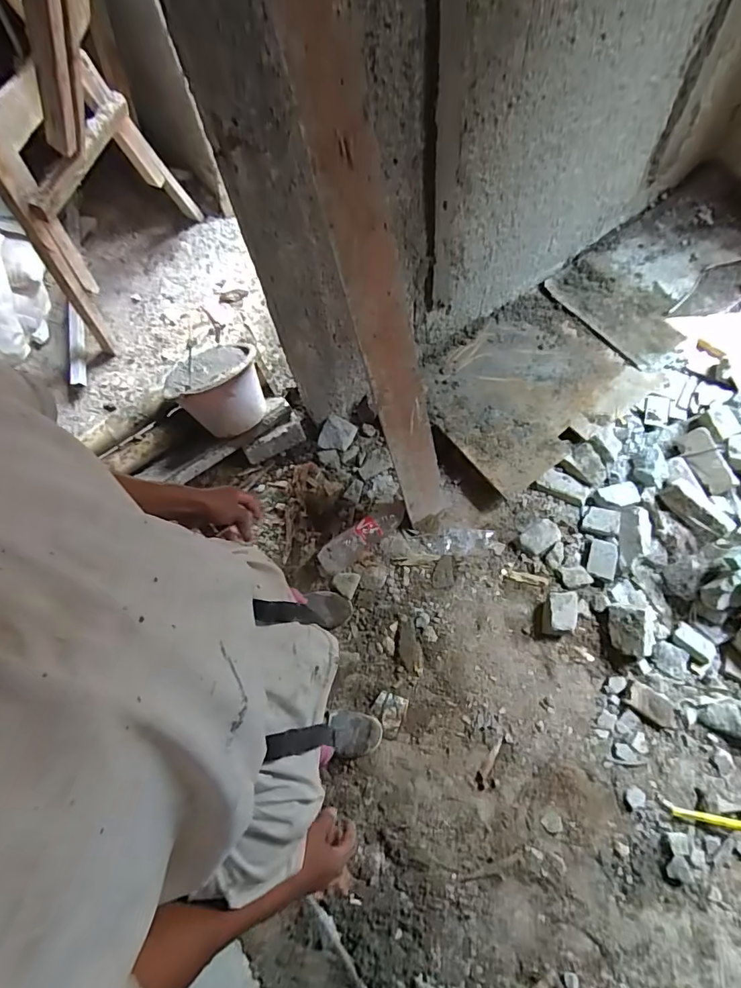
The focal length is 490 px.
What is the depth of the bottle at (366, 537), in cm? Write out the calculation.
Edge pixels: (321, 569), (403, 503)
Actual span ~ 31.7 cm
Span in the image = sqrt((403 - 321)**2 + (569 - 503)**2) = 105 px
Distance from the camera = focal length * actual span / span in the image = 490 * 31.7 / 105 = 147.9 cm
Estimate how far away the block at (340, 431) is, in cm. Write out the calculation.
Edge pixels: (339, 416), (324, 450)
Actual span ~ 12.5 cm
Span in the image = sqrt((339 - 324)**2 + (450 - 416)**2) = 37 px
Distance from the camera = focal length * actual span / span in the image = 490 * 12.5 / 37 = 165.5 cm
